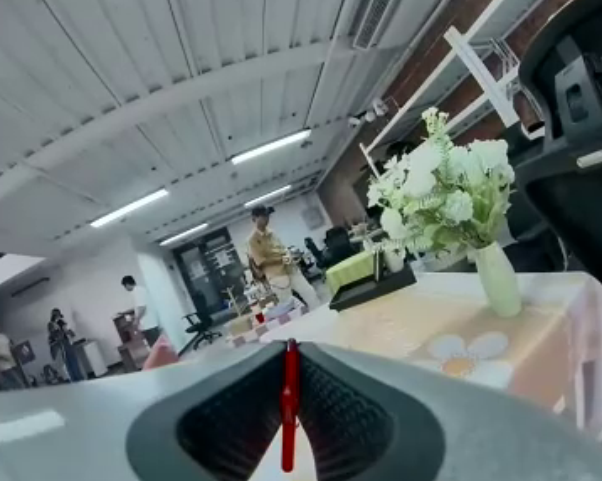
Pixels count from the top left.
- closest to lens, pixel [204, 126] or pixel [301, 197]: Pixel [204, 126].
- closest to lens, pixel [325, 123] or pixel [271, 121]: Pixel [271, 121].
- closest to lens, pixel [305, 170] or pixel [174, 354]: Pixel [174, 354].
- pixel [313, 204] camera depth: 5.19 m.
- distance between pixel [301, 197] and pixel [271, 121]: 1.93 m.
